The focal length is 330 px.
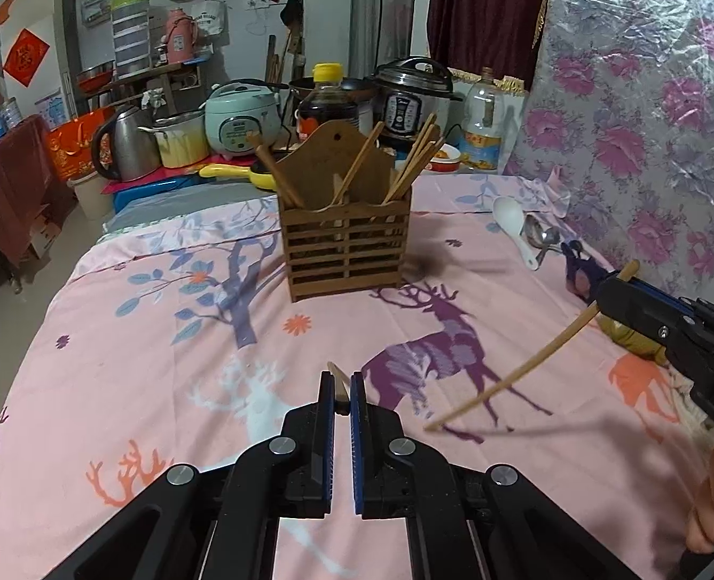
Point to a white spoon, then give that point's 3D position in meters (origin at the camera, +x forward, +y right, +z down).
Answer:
[515,225], at (0.549, 0.292, -0.120)

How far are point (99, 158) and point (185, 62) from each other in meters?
1.187

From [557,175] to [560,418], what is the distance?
62.1 cm

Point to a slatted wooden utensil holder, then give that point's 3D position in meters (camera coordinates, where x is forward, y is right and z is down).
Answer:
[346, 252], at (0.372, -0.011, -0.043)

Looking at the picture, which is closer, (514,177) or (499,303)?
(499,303)

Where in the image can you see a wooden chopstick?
(337, 372)

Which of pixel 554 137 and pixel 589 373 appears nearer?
pixel 589 373

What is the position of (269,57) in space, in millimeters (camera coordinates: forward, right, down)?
(1812, -583, -1632)

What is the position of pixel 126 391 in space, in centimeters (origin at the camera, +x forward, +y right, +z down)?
(26.6, -23.7, 10.4)

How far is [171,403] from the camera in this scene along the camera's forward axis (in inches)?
10.43

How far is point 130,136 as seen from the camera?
696mm

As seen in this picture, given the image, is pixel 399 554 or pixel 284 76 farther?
pixel 284 76

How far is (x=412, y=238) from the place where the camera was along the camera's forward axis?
0.501 metres

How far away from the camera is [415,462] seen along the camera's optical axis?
7.2cm

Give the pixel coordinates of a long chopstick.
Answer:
(519, 372)

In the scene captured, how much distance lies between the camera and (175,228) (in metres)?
0.521

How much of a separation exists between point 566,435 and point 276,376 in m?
0.294

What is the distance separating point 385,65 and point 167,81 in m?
1.416

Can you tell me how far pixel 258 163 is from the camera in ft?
2.331

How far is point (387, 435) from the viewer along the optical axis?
0.086m

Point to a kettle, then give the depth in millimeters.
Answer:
(119, 145), 699 millimeters

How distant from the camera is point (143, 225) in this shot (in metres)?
0.540
